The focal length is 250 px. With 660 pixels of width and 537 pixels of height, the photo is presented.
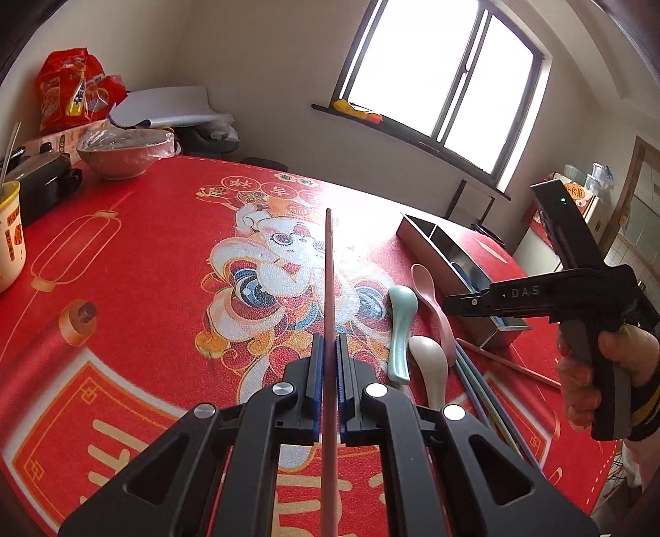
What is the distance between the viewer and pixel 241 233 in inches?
11.53

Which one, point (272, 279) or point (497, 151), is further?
point (497, 151)

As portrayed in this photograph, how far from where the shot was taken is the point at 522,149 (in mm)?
1319

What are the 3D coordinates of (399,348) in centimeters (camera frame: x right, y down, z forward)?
(6.2, 6.4, 21.0)

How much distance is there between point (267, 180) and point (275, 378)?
1.379 ft

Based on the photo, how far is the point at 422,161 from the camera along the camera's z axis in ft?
4.28

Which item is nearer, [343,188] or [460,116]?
[343,188]

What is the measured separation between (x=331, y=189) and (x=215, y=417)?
54.5 centimetres

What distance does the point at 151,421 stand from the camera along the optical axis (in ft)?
0.34

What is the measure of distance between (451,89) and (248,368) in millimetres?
1761

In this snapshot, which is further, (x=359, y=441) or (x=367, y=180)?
(x=367, y=180)

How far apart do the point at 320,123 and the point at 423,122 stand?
2.231 feet

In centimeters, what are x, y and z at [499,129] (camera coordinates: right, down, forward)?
(128.4, -108.6, 134.5)

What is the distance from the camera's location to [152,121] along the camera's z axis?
0.48 m

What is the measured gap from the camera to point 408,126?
1270mm

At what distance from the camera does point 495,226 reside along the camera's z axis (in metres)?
1.67

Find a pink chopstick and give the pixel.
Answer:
(329, 281)

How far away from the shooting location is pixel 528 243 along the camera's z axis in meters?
1.56

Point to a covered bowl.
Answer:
(123, 153)
